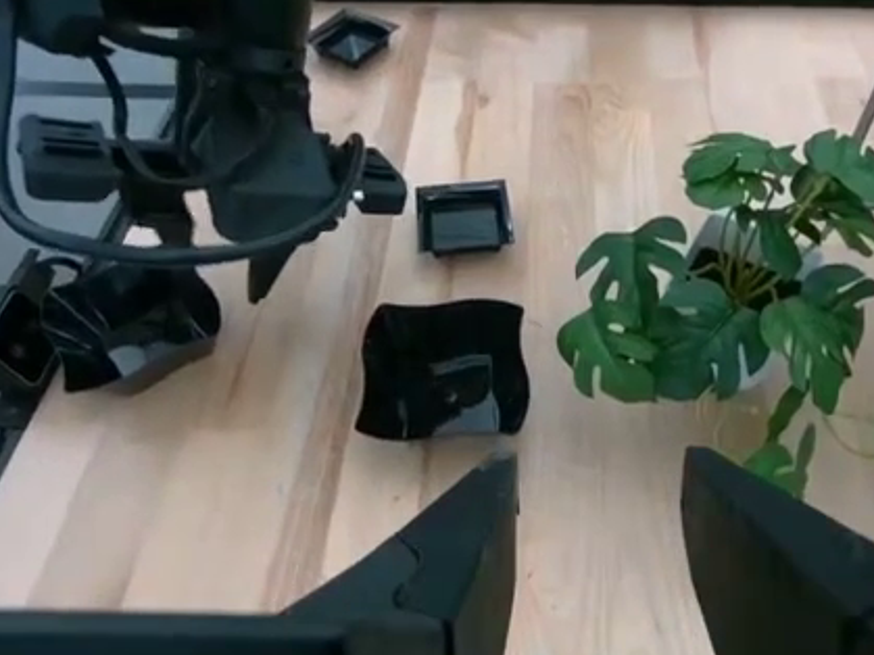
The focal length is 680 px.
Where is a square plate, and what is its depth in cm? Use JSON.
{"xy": [466, 215], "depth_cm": 46.3}
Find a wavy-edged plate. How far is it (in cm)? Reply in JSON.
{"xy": [447, 368], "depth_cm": 37.5}
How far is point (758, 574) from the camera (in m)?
0.077
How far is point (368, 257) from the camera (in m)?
0.450
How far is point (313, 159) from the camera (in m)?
0.307
